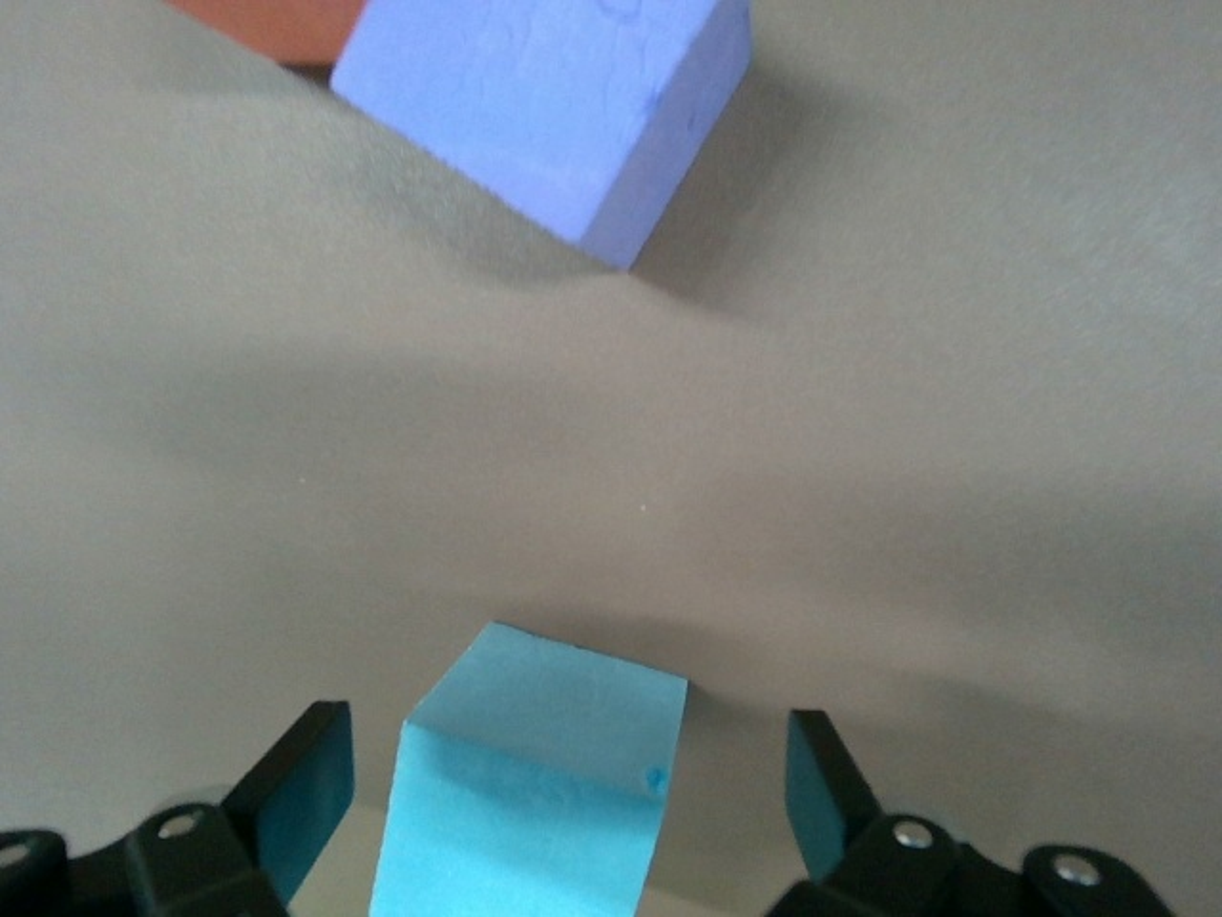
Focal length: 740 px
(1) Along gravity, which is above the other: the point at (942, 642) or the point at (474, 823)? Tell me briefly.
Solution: The point at (474, 823) is higher.
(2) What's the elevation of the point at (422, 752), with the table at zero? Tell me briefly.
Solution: It's 2.2 in up.
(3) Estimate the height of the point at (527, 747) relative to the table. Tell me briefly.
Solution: It's 2.0 in up.
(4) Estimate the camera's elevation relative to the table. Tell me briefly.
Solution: It's 7.8 in up.
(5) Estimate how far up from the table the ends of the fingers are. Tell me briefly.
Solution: The drop is 2.1 in.
